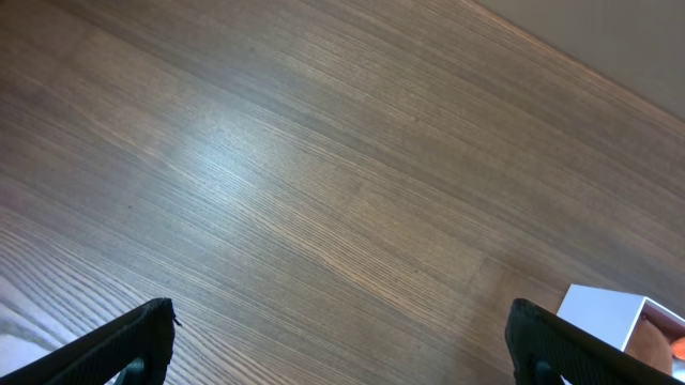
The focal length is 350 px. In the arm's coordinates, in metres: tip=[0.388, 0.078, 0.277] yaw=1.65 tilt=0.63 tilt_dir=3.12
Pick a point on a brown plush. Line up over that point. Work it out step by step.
Brown plush: at (648, 348)
Spot straight below the gripper: (324, 268)
Gap right in the image: about 0.291 m
Gap up in the image: about -0.066 m
Image right, in the arm's axes = (cos(yaw), sin(yaw)) = (cos(1.65), sin(1.65)) = (-0.079, 0.997)
Image up, in the arm's axes = (-sin(yaw), cos(yaw)) = (-0.997, -0.079)
Move = gap right * image right + gap up * image up = 0.291 * (-0.079, 0.997) + (-0.066) * (-0.997, -0.079) = (0.043, 0.295) m
Target = tip + move = (0.388, 0.078) + (0.043, 0.295) = (0.431, 0.373) m
Distance to move = sqrt(0.043^2 + 0.295^2) = 0.298 m
Lined up to begin with (within 0.02 m)? 0.298 >= 0.02, so no
